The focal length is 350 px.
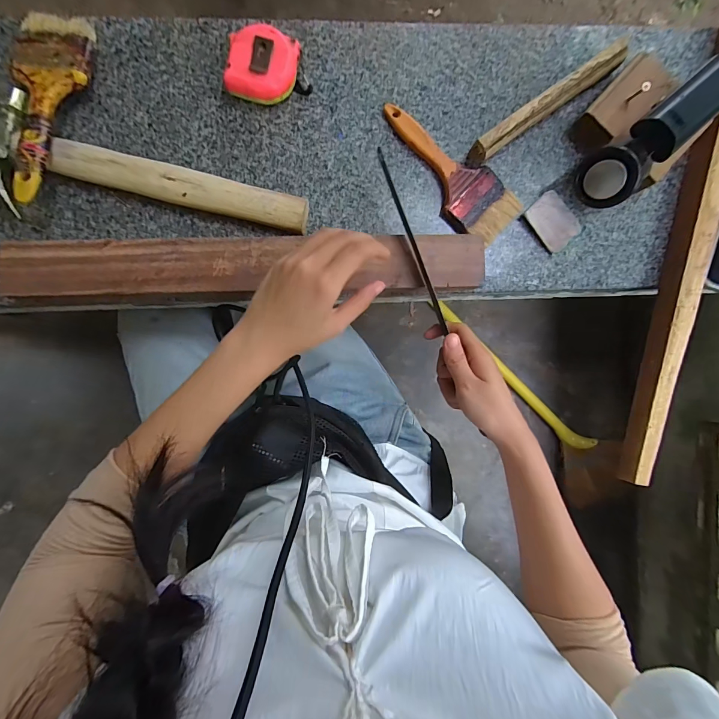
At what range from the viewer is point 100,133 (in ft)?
1.239

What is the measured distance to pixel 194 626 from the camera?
0.580 ft

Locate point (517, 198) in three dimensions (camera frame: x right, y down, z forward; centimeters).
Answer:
(17.8, -18.1, 39.8)

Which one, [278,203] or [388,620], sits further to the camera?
[278,203]

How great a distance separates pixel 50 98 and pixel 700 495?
1461 mm

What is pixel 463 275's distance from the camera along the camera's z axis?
372mm

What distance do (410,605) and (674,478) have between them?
117.3 cm

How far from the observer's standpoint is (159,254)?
353 mm

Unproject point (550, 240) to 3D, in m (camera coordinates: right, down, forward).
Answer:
(0.220, -0.137, 0.407)

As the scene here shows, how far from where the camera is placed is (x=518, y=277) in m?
0.412

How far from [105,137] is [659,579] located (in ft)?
5.198

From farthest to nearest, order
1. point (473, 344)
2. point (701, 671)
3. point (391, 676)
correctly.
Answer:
point (701, 671) → point (473, 344) → point (391, 676)

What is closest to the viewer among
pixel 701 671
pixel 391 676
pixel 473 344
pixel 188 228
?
pixel 391 676

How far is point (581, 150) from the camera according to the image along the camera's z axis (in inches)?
16.28

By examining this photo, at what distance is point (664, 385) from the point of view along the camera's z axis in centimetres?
39.5

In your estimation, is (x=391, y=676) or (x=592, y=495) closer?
(x=391, y=676)

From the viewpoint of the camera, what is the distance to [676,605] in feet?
3.250

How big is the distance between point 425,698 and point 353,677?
3.2 cm

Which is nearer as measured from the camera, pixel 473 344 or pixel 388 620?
pixel 388 620

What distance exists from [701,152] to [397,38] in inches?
14.52

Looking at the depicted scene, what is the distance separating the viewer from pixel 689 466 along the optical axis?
93.1cm

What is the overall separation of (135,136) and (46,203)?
4.65 inches

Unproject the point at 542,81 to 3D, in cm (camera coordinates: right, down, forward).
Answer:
(21.0, -32.0, 40.5)
